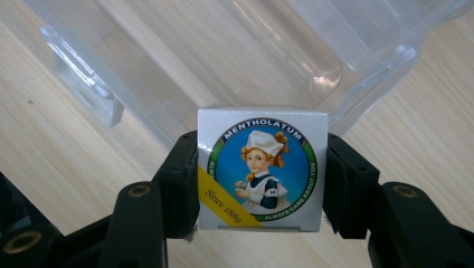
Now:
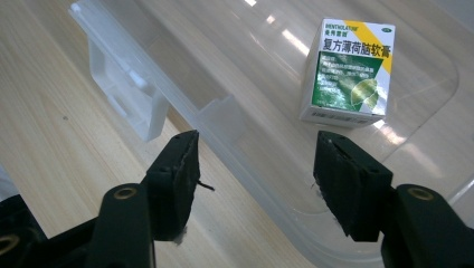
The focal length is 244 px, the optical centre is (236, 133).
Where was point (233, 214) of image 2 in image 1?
hidden
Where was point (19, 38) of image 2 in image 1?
out of view
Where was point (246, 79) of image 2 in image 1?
[188, 70]
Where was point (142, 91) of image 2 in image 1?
[105, 98]
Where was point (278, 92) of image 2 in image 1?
[214, 81]
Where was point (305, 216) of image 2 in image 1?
hidden
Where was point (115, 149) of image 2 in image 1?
[81, 128]
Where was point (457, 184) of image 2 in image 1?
hidden
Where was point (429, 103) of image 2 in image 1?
[322, 91]
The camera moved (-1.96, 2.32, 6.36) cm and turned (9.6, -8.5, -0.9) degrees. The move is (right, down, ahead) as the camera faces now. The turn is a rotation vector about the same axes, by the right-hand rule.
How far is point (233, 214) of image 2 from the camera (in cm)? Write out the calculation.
In image 1: hidden, so can't triangulate
Depth by eye ≈ 19.4 cm
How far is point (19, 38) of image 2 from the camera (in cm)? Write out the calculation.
In image 1: out of view, so can't triangulate
Depth by eye ≈ 24.0 cm
